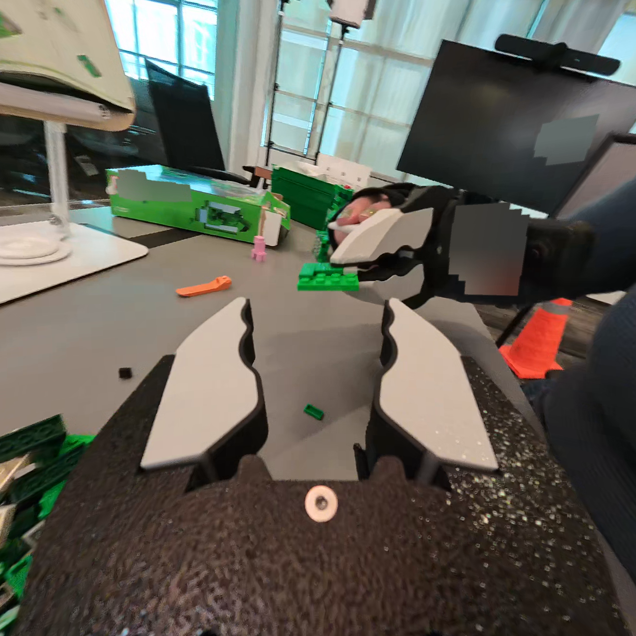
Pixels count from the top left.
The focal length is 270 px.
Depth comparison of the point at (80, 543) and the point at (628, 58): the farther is the point at (628, 58).
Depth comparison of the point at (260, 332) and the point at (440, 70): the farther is the point at (440, 70).
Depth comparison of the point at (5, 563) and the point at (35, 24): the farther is the point at (35, 24).
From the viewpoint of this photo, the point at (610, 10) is 262.2 cm away.
